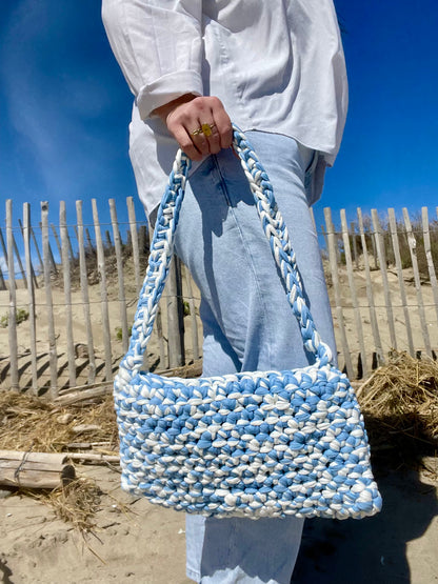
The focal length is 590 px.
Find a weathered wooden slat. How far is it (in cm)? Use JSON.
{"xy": [50, 296], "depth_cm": 271.5}
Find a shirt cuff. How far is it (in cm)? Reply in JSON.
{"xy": [167, 91], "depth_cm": 77.4}
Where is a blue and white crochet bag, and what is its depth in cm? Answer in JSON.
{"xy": [241, 409], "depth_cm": 72.5}
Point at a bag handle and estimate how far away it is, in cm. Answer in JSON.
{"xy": [166, 254], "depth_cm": 80.1}
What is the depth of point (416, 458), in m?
1.622
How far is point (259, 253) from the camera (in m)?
0.808
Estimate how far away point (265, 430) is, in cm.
72.5
